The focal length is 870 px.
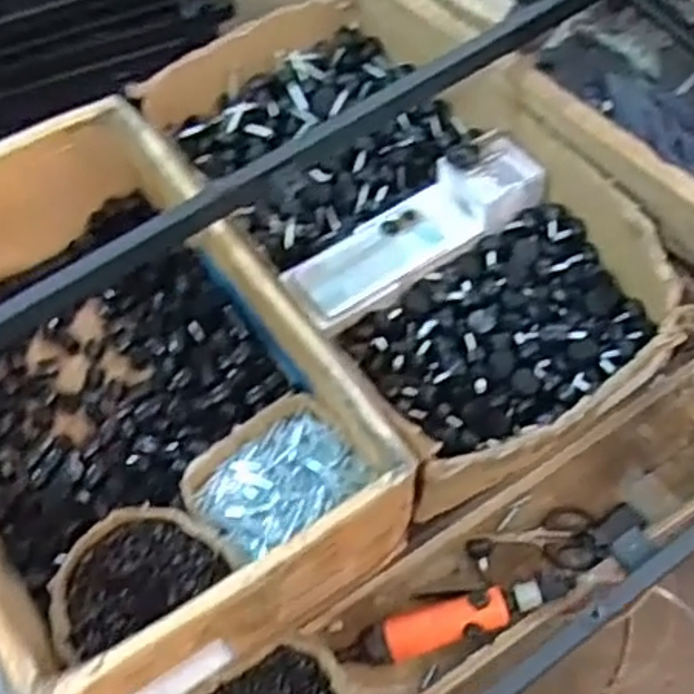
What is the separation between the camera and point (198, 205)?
31.84 inches

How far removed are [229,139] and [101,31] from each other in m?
0.68

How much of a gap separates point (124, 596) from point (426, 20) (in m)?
0.69

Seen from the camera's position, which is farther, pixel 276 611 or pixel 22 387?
pixel 22 387

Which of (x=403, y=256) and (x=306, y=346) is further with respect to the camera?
(x=403, y=256)

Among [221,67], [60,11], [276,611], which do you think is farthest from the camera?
[60,11]

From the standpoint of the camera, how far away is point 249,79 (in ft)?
3.54

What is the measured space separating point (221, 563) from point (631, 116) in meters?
0.59

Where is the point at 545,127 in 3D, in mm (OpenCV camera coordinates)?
(210, -228, 955)

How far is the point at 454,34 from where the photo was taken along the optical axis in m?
1.01

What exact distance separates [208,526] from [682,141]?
584mm

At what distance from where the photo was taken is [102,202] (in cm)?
99.8

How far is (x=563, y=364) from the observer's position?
0.88 metres

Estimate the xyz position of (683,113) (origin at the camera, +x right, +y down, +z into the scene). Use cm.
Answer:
(33.4, -22.7, 89.5)

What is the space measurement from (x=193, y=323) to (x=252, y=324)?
0.221ft

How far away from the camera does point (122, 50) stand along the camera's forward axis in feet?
5.31

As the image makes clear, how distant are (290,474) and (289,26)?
559mm

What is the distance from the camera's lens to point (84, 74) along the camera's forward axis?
162.1 centimetres

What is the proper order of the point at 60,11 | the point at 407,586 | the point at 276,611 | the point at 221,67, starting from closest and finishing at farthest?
the point at 276,611
the point at 407,586
the point at 221,67
the point at 60,11

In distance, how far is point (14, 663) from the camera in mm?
609

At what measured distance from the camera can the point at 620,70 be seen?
37.29 inches

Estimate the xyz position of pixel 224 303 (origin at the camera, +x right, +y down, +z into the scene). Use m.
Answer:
(-0.127, -0.042, 0.916)
